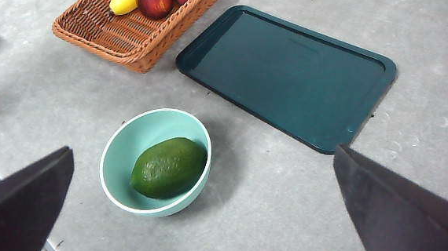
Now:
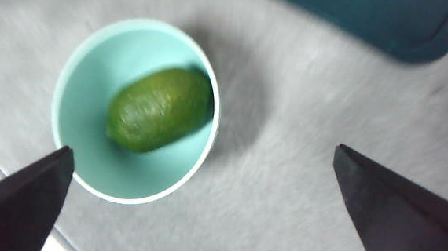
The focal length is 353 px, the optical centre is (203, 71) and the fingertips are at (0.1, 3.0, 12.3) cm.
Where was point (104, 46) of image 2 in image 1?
[139, 122]
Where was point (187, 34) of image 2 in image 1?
[194, 116]
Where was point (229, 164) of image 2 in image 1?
[211, 214]
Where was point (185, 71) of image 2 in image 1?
[190, 140]
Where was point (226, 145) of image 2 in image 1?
[209, 201]
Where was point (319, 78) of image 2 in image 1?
[273, 159]
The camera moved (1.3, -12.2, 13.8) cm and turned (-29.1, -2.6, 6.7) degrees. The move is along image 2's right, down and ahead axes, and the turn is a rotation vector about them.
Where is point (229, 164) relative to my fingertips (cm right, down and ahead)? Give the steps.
Match in image 1: (211, 214)
Lens distortion: small
With the camera's turn undone = (211, 214) rotated by (29.1, 2.6, -6.7) degrees = (232, 25)
Shift in y = 25 - 164 = -139 px
Pixels from centre = 25 - 71 = -46 px
Depth = (focal length · move down - pixels from centre · move ahead) / shift = (353 · (-12.2) - (-46) · 13.8) / (-139) = (-4306.6 - (-634.8)) / (-139) = -3671.8 / (-139) = 26.4 cm
Right of the camera = (x - centre x) · depth / focal length = (229 - 203) · 26.4 / 353 = 1.9 cm
Down from the camera = (y - centre y) · depth / focal length = (164 - 71) · 26.4 / 353 = 7.0 cm
From the fingertips = (right, down, depth) - fingertips = (1.9, 7.0, 26.4) - (0.1, 3.0, 12.3) = (1.8, 4.0, 14.1) cm
Between the fingers? no
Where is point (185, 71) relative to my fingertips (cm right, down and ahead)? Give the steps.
Match in image 1: (190, 140)
Lens distortion: small
With the camera's turn undone = (190, 140) rotated by (29.1, 2.6, -6.7) degrees = (204, -43)
Shift in y = -43 - 71 = -114 px
Pixels from centre = -43 - 71 = -114 px
Depth = (focal length · move down - pixels from centre · move ahead) / shift = (353 · (-12.2) - (-114) · 13.8) / (-114) = (-4306.6 - (-1573.2)) / (-114) = -2733.4 / (-114) = 24.0 cm
Right of the camera = (x - centre x) · depth / focal length = (185 - 203) · 24.0 / 353 = -1.2 cm
Down from the camera = (y - centre y) · depth / focal length = (71 - 71) · 24.0 / 353 = 0.0 cm
From the fingertips = (right, down, depth) - fingertips = (-1.2, 0.0, 24.0) - (0.1, 3.0, 12.3) = (-1.3, -3.0, 11.7) cm
Between the fingers? no
